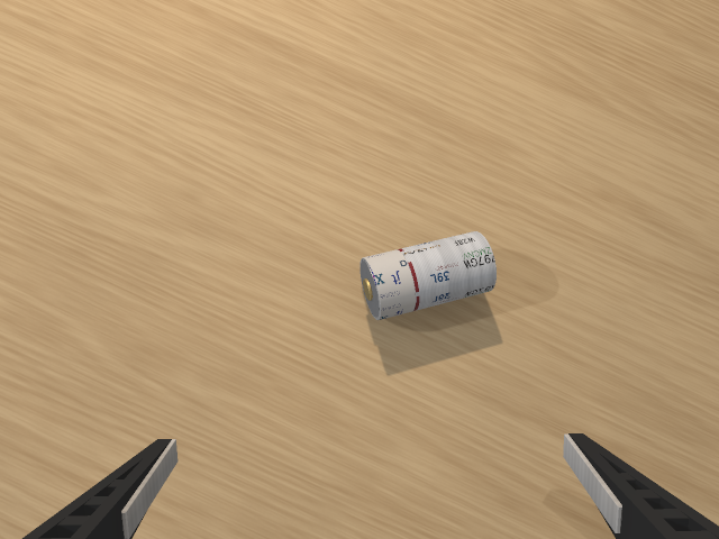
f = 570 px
Question: ok so point x=19, y=60 and the battery at pixel x=427, y=274, which one is further away from the camera in this shot
Answer: point x=19, y=60

Question: How far does point x=522, y=290 lie from the point of view of this shot (centimeters)?
Answer: 25.3cm

Question: Estimate the real-world distance between the battery at pixel x=427, y=274 and point x=698, y=43. In centimeters, please.
Answer: 22.5cm

Question: Estimate depth: point x=698, y=43. In centimeters, please.
Answer: 31.5cm

Question: distance from camera to point x=5, y=164 (centimeters)?
Answer: 24.1cm

